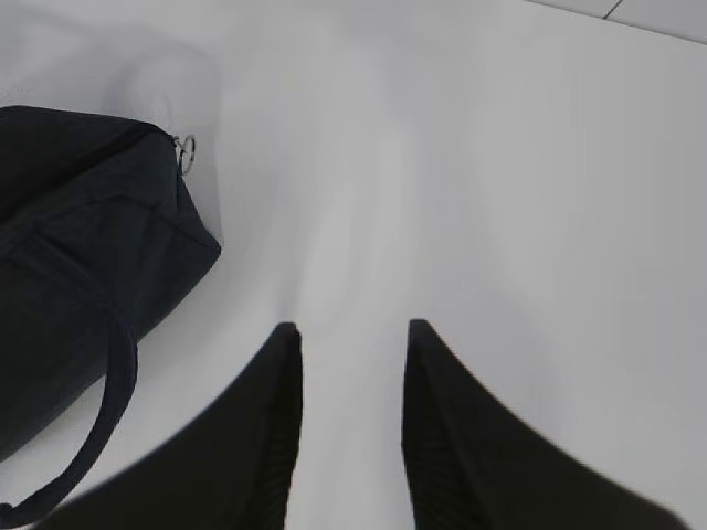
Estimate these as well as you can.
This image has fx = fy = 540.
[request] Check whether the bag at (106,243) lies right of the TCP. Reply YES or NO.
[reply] NO
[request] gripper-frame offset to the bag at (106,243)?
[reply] left by 12.9cm, down by 4.9cm, forward by 17.4cm
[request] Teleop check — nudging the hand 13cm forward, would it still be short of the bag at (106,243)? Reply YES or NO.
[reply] YES
